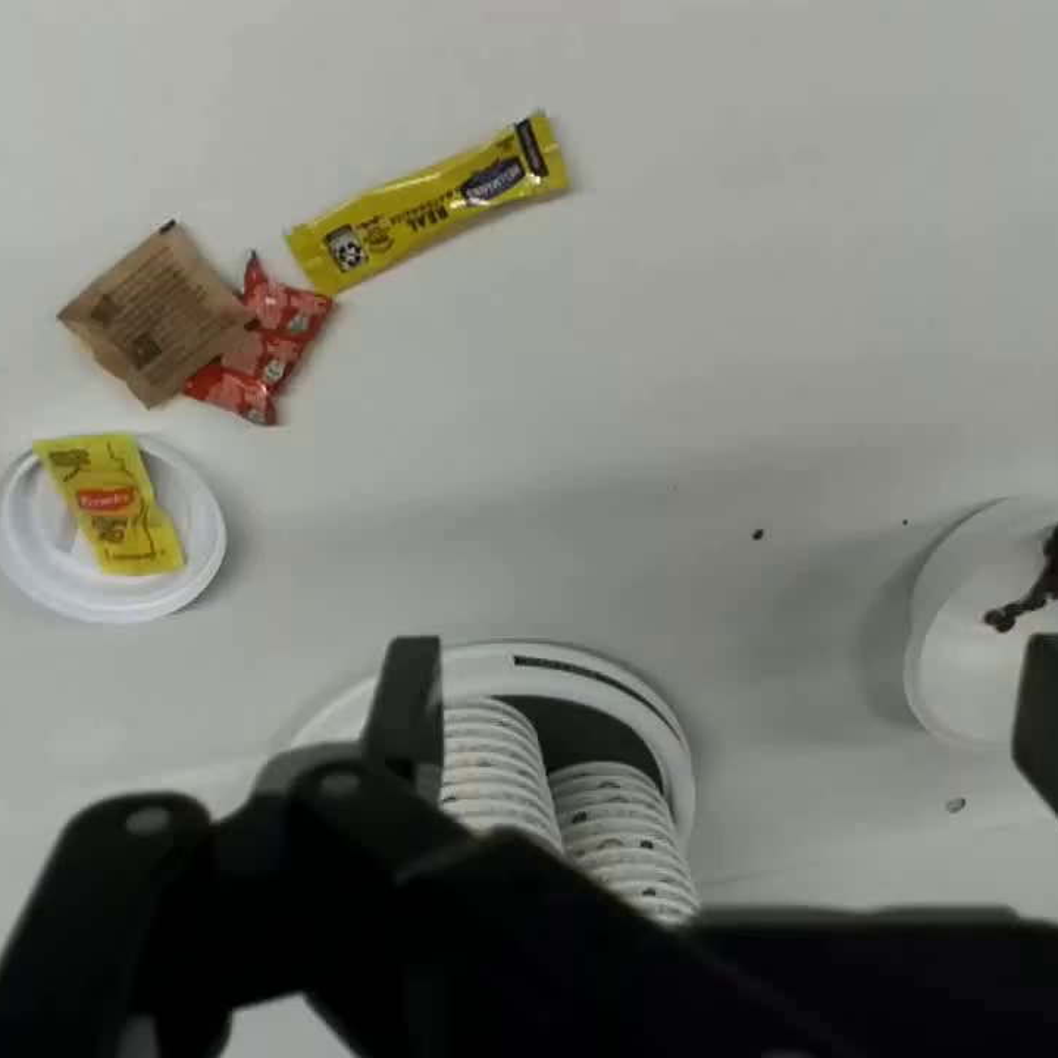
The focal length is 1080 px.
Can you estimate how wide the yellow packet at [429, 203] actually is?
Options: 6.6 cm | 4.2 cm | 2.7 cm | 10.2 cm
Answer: 2.7 cm
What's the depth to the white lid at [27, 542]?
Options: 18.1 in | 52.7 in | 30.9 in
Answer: 18.1 in
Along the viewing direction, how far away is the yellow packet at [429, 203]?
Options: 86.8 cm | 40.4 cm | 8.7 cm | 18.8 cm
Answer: 40.4 cm
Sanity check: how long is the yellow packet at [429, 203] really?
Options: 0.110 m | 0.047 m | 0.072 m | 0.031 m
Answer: 0.110 m
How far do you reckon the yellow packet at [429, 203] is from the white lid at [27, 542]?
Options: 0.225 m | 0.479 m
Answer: 0.225 m
